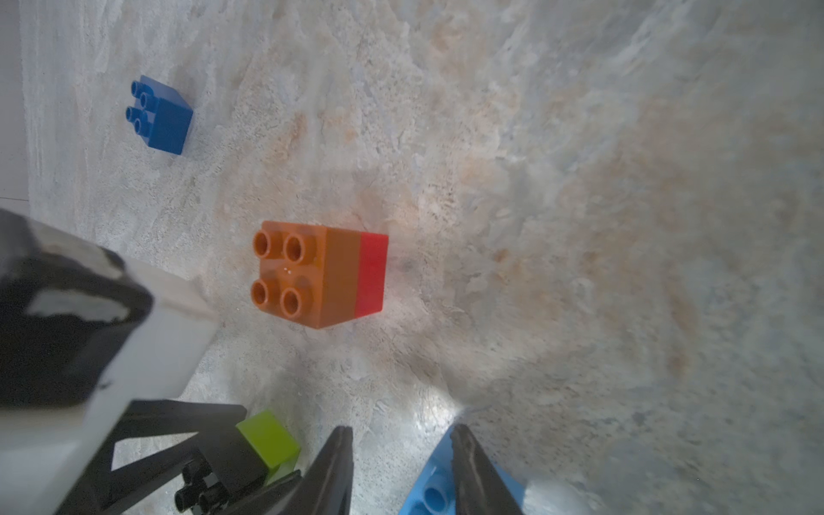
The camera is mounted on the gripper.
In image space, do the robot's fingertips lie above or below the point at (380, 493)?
above

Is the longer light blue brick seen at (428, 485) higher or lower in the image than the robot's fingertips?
lower

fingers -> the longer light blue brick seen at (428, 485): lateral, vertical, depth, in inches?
right 0.4 inches, down 0.6 inches, back 0.2 inches

